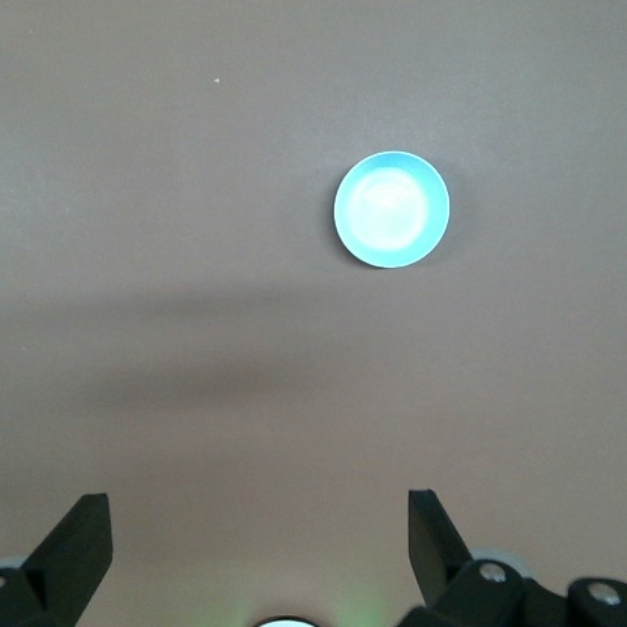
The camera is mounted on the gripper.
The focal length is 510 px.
[INFO] the blue bowl real width: 12.3 centimetres
[INFO] viewer distance to the blue bowl: 56.5 centimetres
